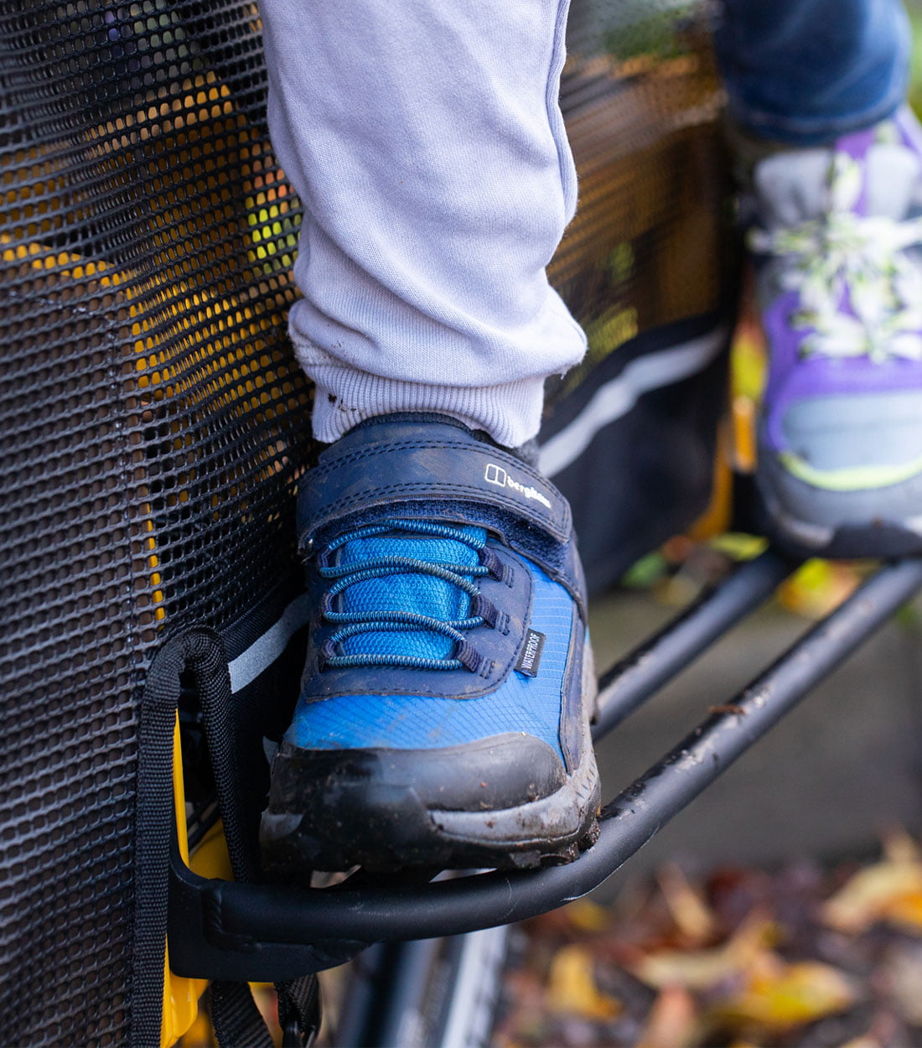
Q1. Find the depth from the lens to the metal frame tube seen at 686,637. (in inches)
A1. approx. 23.7 in

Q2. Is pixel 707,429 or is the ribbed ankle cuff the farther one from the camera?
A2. pixel 707,429

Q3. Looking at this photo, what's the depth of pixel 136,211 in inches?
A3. approx. 17.4 in

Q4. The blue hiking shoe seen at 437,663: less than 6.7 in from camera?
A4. nope

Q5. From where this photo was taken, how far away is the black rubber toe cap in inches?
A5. approx. 15.9 in

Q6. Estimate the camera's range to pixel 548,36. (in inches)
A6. approx. 17.3 in

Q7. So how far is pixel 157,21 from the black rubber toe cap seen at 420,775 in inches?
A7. approx. 8.2 in

